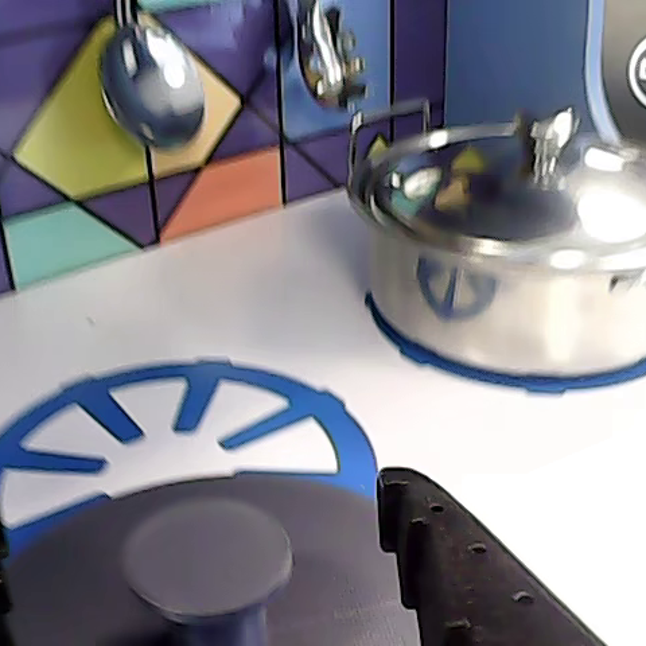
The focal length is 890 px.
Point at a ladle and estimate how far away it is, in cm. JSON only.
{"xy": [154, 88], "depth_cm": 27.1}
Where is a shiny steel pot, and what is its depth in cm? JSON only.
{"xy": [530, 257], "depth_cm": 21.8}
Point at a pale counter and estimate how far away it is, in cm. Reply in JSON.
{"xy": [241, 295], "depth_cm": 29.1}
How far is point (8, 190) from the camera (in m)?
0.286
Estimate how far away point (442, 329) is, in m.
0.242
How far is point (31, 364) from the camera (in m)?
0.259
